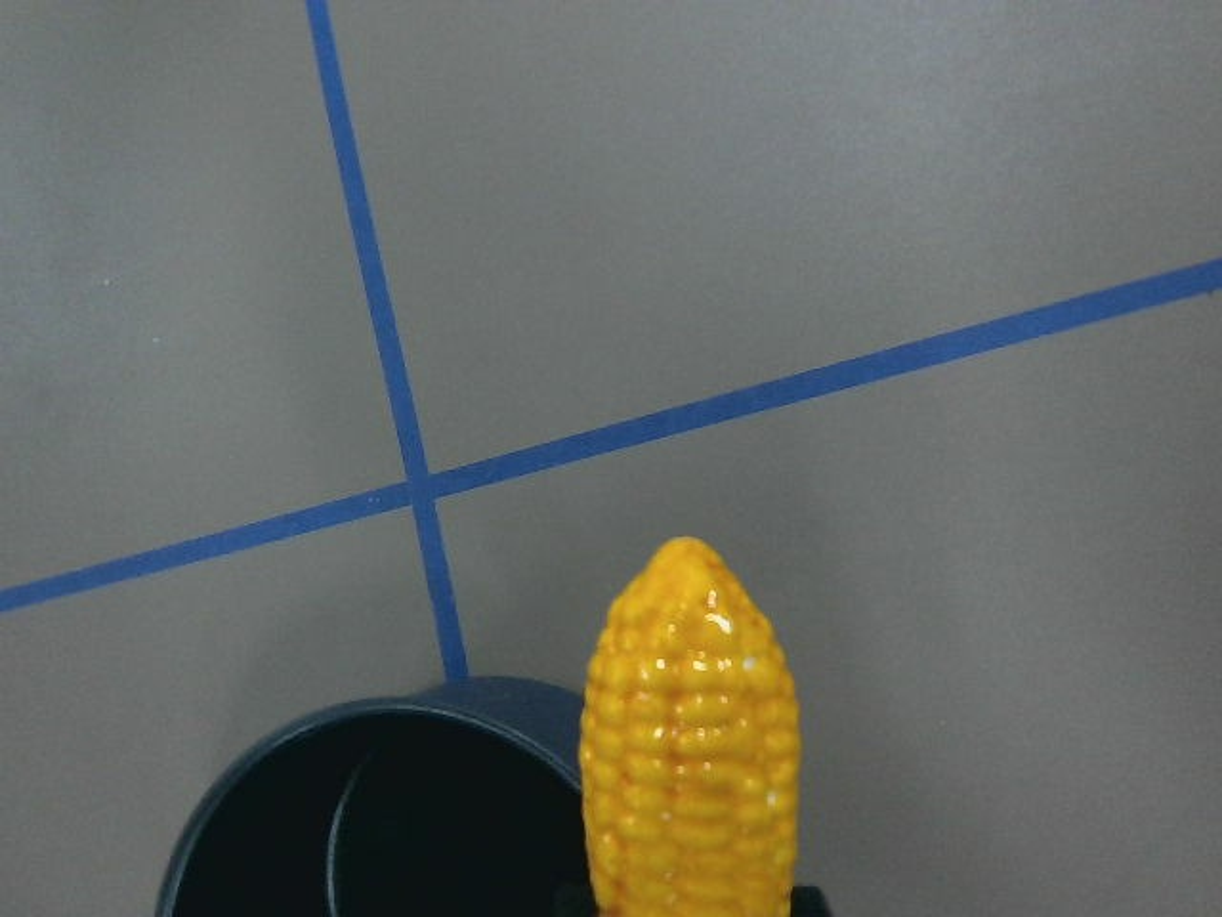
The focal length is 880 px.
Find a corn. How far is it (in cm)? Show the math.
Pixel: (690, 717)
Opposite edges: (581, 727), (797, 727)
Size in pixels = 797 - 581 = 216 px
Physical size ≈ 3.6 cm
Depth = focal length · physical size / size in pixels = 880 · 3.6 / 216 = 14.7 cm
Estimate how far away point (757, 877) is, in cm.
13.5
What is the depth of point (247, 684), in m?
0.373
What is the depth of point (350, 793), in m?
0.352
